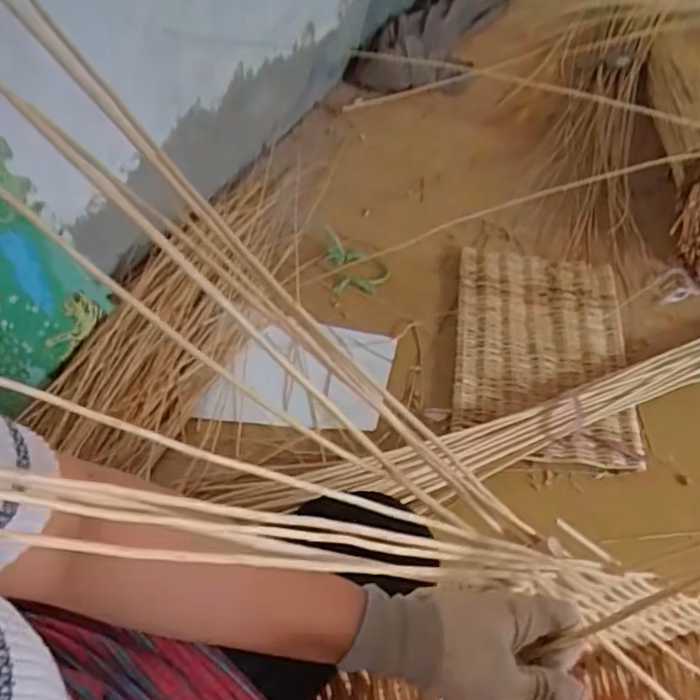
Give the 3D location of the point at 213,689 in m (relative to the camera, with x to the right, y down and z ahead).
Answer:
(-0.105, 0.263, 0.482)

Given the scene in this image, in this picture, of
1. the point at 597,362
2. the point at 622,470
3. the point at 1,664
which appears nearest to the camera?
the point at 1,664

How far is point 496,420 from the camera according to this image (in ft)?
3.367

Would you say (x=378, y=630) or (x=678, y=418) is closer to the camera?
(x=378, y=630)

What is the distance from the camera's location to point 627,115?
1.428 meters

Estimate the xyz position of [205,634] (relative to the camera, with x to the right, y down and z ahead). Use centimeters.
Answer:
(-9.1, 17.9, 39.1)

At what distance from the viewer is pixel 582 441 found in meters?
1.034

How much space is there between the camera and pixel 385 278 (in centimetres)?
127.8

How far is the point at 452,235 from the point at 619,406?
0.497 meters

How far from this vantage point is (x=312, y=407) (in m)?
1.034

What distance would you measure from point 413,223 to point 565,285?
0.396m

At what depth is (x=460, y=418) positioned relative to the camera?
107.3cm

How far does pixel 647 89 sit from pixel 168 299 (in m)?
1.411

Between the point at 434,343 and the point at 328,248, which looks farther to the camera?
the point at 328,248

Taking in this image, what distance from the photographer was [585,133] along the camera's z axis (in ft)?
5.092

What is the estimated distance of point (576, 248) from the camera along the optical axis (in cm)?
132.9

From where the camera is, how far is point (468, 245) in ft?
4.513

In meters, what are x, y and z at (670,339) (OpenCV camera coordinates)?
(0.606, -0.019, 1.175)

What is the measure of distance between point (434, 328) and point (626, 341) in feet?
1.187

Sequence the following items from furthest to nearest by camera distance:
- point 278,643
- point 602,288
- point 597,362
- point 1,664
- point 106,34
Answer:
point 602,288, point 597,362, point 106,34, point 278,643, point 1,664

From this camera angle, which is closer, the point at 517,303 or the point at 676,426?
the point at 676,426

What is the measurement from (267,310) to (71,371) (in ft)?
2.570

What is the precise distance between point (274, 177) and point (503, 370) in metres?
0.778
